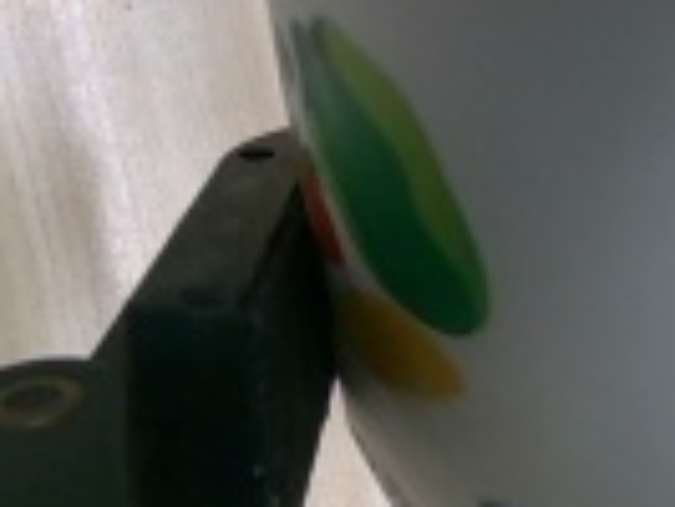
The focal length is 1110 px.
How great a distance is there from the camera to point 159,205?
0.647ft

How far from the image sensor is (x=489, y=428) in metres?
0.073

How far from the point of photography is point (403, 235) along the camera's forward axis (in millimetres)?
68

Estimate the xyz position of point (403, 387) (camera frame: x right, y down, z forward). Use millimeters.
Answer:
(5, 9, 80)

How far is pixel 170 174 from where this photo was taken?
19.8 cm

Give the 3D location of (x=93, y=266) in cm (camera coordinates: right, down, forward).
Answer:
(-3.9, 0.2, 19.0)

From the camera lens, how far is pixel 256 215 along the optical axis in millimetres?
87

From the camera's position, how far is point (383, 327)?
0.078 meters

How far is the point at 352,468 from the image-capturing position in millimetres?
218

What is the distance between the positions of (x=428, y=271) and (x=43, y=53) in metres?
0.133

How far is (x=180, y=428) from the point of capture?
77 millimetres

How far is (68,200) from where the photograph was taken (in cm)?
18.8

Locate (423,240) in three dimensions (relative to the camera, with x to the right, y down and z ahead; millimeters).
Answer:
(5, -1, 67)
